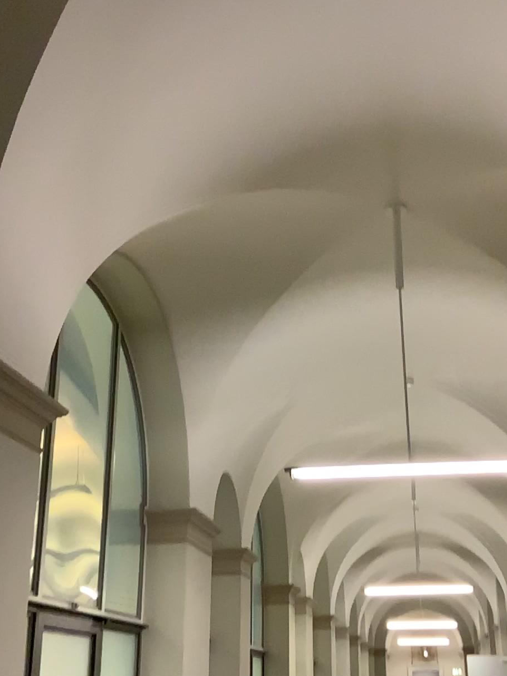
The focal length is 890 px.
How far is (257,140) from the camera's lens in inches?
194

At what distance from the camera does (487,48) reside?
427 centimetres

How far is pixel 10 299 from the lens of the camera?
396 centimetres

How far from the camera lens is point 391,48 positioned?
4.42m

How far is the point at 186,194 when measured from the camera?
5.08 metres

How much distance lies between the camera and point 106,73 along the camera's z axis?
13.0 ft

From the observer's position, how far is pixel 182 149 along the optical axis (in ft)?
15.3

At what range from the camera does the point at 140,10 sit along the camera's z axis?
12.6ft

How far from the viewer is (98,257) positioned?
188 inches
